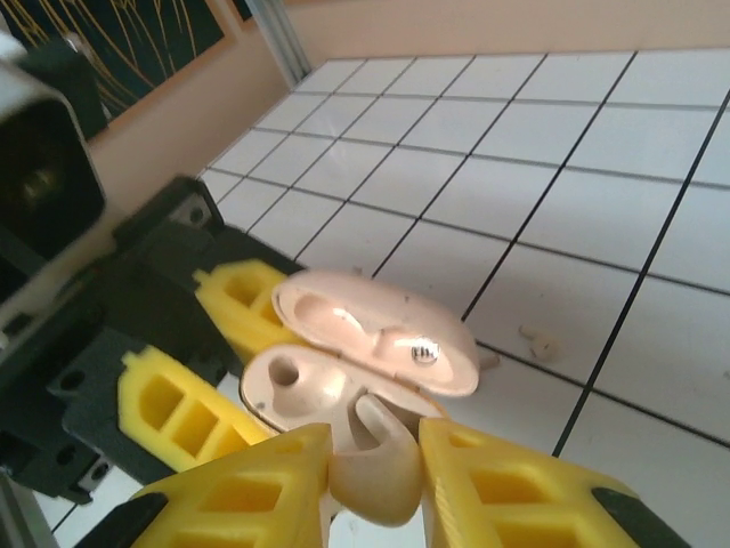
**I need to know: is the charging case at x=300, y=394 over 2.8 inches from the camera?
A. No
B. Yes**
B

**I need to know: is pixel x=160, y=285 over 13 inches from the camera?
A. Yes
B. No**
B

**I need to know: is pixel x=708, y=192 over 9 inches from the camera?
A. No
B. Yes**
B

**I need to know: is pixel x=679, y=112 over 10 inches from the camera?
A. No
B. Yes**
B

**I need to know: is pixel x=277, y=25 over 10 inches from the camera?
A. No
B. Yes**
B

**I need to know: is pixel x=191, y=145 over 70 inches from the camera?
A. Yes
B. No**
B

